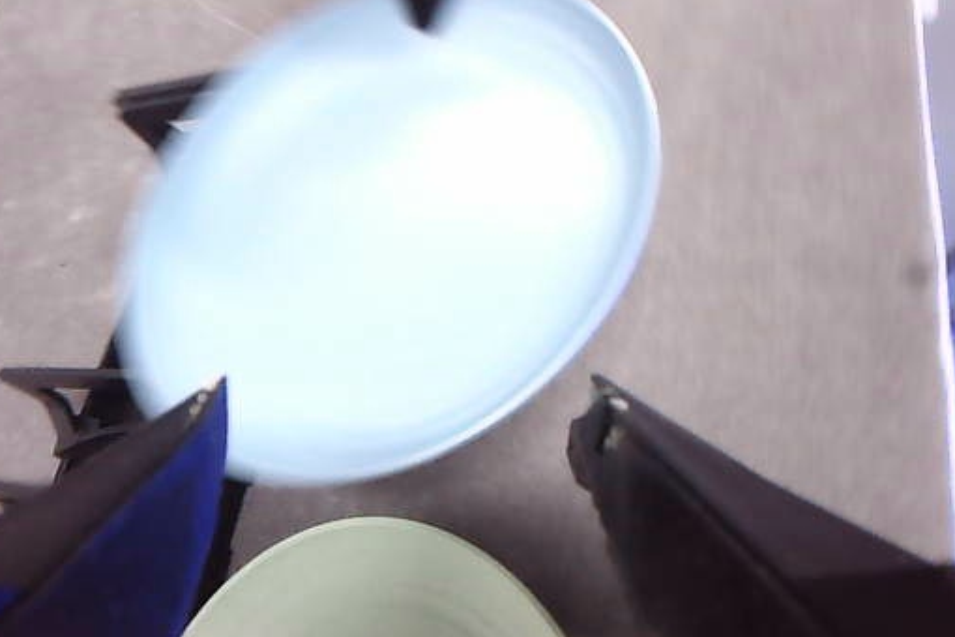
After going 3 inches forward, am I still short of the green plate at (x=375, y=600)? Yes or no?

Yes

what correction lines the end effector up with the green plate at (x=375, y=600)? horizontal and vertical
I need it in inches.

0.5 inches to the left, 7.4 inches down

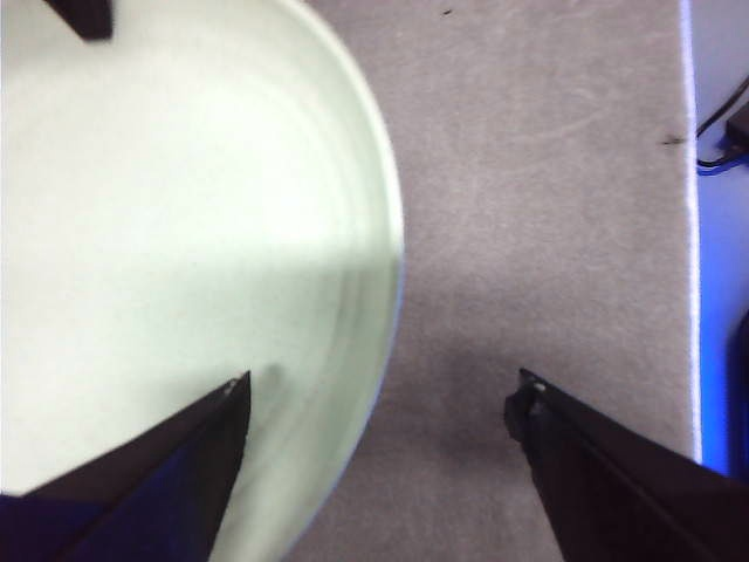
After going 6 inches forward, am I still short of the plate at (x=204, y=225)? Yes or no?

No

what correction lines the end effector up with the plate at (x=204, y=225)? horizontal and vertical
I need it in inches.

2.3 inches to the left, 1.1 inches up

